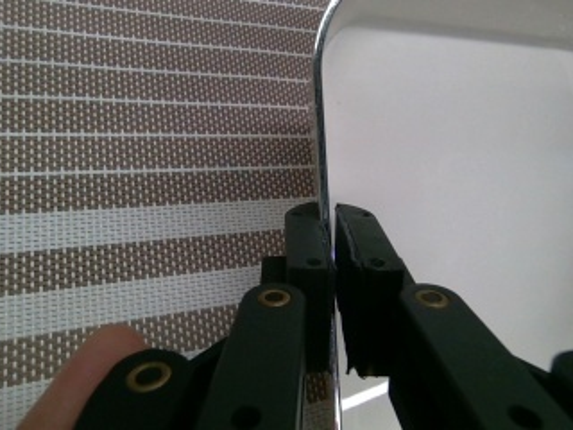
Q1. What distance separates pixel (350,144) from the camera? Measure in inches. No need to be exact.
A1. 5 in

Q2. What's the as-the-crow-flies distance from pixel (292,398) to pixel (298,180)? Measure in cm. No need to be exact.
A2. 10 cm

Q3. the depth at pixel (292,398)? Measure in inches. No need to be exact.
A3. 2 in

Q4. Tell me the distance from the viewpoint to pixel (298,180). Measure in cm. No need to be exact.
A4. 15 cm

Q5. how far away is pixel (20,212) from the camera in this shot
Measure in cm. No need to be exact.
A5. 11 cm

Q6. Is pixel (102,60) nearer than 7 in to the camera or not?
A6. yes

